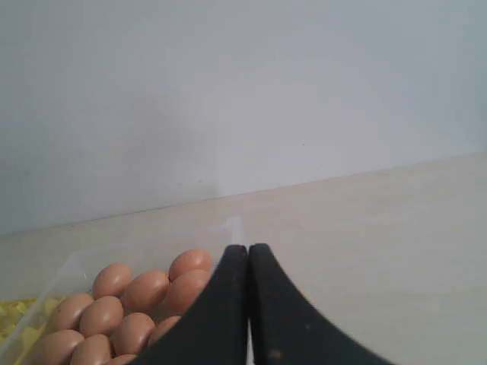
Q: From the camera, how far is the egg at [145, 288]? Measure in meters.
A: 0.441 meters.
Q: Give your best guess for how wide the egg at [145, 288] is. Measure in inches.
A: 1.6 inches.
